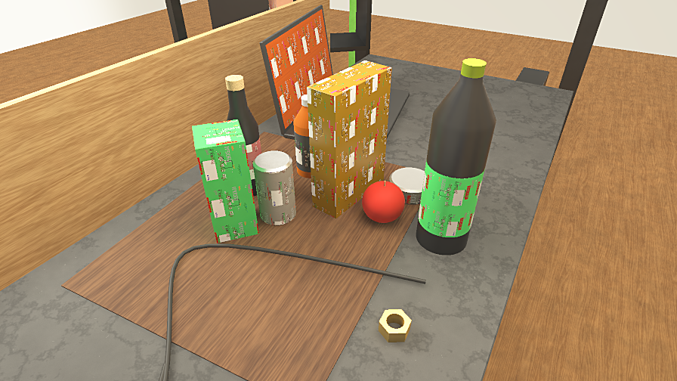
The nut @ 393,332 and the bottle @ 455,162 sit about 25.0 cm from each other.
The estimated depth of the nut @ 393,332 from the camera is 56.3 cm.
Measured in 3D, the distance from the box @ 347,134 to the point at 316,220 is 17.3 cm.
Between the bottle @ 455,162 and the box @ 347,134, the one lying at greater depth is the box.
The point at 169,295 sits 62.8 cm from the camera.
